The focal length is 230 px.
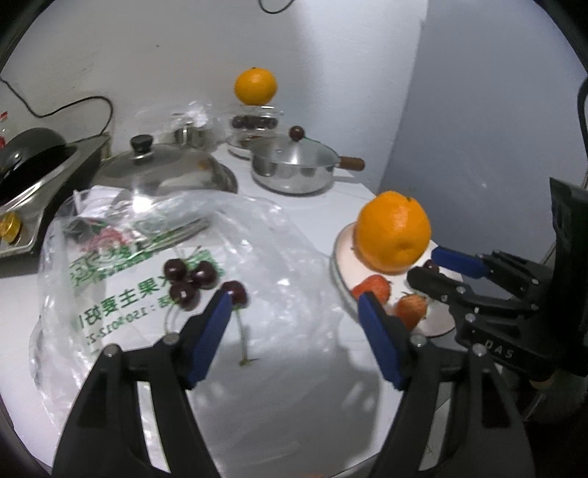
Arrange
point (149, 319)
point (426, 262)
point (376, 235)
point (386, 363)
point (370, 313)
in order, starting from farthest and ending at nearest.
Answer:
1. point (426, 262)
2. point (376, 235)
3. point (149, 319)
4. point (370, 313)
5. point (386, 363)

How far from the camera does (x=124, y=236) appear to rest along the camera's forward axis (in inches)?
8.25

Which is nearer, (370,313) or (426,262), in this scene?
(370,313)

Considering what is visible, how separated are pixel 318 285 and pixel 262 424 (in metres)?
0.127

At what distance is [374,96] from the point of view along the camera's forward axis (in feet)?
2.067

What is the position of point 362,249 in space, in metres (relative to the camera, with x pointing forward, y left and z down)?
(0.255, -0.081, 0.013)

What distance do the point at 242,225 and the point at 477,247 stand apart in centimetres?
46.5

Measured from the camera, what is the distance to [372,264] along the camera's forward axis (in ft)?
0.831

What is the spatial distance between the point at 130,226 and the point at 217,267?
116 mm

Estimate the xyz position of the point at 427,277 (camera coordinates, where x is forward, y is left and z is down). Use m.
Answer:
(0.147, -0.101, 0.030)

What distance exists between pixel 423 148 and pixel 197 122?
53.2 centimetres

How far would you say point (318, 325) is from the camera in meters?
0.178

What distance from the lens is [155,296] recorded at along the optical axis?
0.197 meters

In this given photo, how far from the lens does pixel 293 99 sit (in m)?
0.571

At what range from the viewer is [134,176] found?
262mm

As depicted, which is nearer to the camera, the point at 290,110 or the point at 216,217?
the point at 216,217

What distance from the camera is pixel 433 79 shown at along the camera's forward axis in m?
0.362

